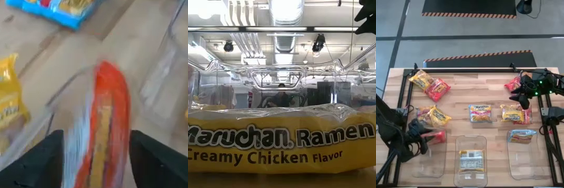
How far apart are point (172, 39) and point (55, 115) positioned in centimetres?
23.4

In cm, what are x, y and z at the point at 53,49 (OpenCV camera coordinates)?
(-5.4, -5.8, 30.5)

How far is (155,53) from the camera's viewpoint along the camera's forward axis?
1.142ft

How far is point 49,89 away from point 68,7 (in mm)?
121

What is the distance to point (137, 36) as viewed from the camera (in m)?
0.36

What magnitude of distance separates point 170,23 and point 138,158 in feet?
1.16

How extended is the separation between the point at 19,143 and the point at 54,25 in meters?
0.20

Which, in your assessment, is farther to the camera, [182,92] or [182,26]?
[182,26]

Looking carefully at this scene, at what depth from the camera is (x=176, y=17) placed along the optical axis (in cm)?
41.3

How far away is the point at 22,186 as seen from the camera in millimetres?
57

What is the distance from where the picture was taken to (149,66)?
0.33 meters

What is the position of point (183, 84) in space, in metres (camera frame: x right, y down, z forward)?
(0.120, -0.013, 0.327)

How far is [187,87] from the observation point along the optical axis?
32.5 cm

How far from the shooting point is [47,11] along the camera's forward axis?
1.057 feet

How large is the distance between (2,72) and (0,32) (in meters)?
0.12

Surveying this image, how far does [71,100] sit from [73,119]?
0.03 m

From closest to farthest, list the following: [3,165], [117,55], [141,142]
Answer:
[141,142], [3,165], [117,55]

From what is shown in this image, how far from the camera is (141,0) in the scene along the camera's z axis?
420mm

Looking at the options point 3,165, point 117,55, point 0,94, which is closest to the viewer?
point 3,165

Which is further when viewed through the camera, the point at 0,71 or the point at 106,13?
the point at 106,13

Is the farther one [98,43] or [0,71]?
[98,43]

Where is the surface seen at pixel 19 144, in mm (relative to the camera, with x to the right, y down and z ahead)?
(-63, 42, 193)

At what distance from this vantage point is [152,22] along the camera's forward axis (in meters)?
0.39
